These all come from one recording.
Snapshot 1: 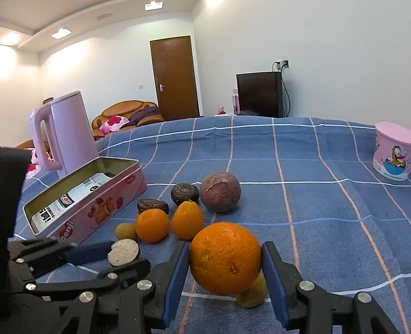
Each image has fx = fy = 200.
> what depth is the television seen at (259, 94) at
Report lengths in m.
1.76 m.
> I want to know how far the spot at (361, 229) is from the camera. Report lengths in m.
0.16 m.
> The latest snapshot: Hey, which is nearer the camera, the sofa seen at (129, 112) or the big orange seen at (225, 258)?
The big orange.
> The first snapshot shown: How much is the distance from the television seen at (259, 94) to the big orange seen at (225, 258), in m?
1.88 m.
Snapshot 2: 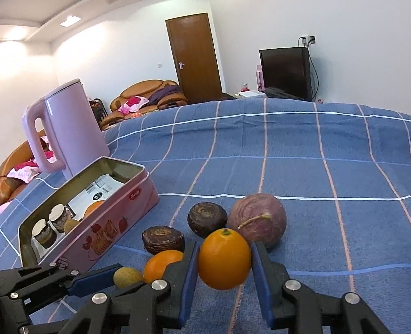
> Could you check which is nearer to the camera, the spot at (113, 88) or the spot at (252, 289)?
The spot at (252, 289).
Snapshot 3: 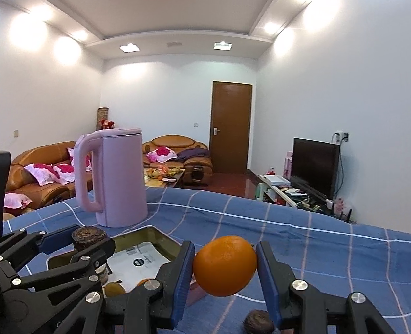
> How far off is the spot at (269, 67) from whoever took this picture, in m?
3.36 m.
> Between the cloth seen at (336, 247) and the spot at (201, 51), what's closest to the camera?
The cloth seen at (336, 247).
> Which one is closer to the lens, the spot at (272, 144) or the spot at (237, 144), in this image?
The spot at (272, 144).
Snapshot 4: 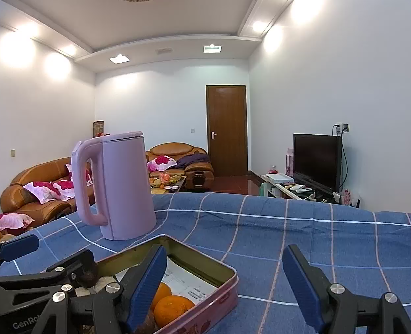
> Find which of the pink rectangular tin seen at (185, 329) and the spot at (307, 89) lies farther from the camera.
The spot at (307, 89).
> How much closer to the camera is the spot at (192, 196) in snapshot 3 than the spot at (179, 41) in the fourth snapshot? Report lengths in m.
2.81 m.
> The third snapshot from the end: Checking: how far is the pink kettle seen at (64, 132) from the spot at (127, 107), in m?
3.14 m.
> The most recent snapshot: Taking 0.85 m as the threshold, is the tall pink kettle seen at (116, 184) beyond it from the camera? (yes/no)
No.
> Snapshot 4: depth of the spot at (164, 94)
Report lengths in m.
4.19 m.
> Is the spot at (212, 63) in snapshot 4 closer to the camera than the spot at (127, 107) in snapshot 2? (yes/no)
No.
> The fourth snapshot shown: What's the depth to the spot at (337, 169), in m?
1.32 m.
